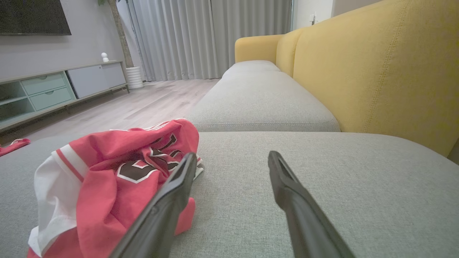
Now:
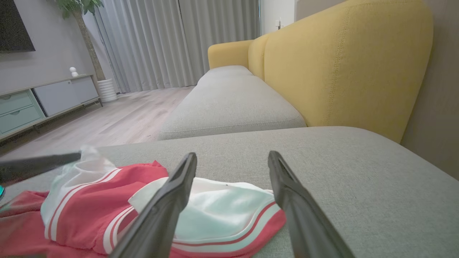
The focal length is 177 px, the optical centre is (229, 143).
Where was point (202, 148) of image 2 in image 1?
[230, 145]
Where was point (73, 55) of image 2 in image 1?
[105, 41]
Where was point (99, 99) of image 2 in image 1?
[126, 86]
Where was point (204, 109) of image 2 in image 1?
[230, 103]
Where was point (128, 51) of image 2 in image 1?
[157, 41]
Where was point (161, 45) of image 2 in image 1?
[189, 36]
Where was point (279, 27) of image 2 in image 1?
[313, 22]
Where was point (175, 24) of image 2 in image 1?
[205, 16]
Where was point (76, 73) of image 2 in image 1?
[107, 59]
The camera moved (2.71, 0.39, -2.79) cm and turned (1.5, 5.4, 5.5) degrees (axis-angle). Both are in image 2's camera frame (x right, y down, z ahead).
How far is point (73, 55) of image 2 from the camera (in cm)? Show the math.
Same point in image 1: (105, 41)
Lens distortion: too large to triangulate
Depth by eye ≈ 254.0 cm
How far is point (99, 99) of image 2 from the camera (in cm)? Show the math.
Same point in image 1: (126, 86)
Lens distortion: small
Corrected for the turn = (126, 86) rotated by (-1.5, -5.4, -5.5) degrees = (98, 99)
Parallax in x = 98 − 99 = -1 px, too small to triangulate
Depth by eye ≈ 266.4 cm
